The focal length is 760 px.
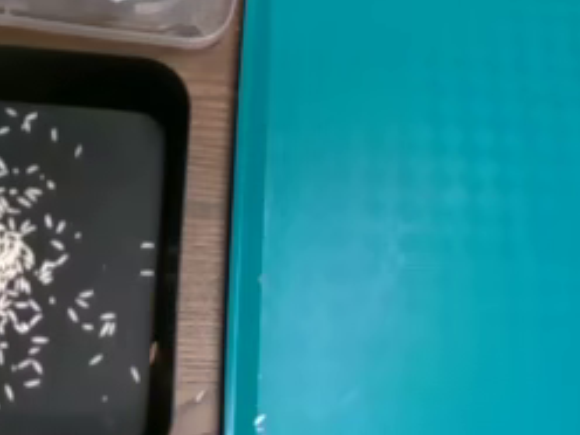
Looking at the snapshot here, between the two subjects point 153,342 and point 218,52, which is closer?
point 153,342

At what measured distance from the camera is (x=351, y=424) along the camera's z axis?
0.354 metres

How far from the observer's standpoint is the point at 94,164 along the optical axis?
0.368 meters

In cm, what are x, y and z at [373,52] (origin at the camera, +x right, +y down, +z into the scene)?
(4.5, -9.1, 41.6)

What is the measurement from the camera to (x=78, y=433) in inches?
13.03

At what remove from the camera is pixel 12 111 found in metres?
0.368

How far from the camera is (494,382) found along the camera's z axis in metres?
0.372

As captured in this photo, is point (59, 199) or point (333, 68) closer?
point (59, 199)

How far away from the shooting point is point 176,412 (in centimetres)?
34.4

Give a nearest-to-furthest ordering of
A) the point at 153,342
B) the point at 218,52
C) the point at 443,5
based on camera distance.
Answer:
the point at 153,342, the point at 218,52, the point at 443,5

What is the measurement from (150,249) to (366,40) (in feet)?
0.543

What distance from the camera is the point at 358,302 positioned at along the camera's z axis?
0.372m

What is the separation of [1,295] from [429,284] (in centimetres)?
20.3

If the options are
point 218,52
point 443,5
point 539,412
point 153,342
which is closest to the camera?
point 153,342

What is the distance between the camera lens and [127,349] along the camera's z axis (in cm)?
34.6

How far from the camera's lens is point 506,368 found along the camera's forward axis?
375mm

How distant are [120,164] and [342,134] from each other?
0.378ft

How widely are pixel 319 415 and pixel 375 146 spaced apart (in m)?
0.139

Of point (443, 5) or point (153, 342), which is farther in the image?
point (443, 5)

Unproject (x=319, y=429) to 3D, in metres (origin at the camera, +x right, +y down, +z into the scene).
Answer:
(0.013, 0.095, 0.351)

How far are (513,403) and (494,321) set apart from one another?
0.039 metres

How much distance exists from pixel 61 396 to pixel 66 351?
1.9cm

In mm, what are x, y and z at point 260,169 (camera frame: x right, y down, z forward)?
(-15, -24, 380)
